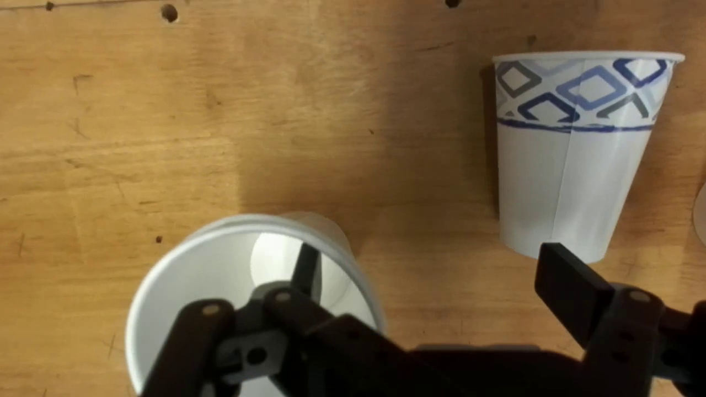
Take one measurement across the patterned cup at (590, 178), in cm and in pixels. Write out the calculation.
True size ≈ 9.7 cm
Opposite edges: (588, 51), (592, 262)
Size in the image = √((592 − 588)² + (262 − 51)²) = 211 px
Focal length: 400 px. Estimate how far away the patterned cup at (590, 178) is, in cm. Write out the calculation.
Distance = focal length × true size ÷ size in the image = 400 × 9.7 ÷ 211 = 18.4 cm
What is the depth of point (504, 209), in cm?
21.0
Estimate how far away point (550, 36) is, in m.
0.22
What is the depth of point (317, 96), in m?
0.23
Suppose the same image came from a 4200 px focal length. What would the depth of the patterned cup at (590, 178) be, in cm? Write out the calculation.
Distance = focal length × true size ÷ size in the image = 4200 × 9.7 ÷ 211 = 193.1 cm
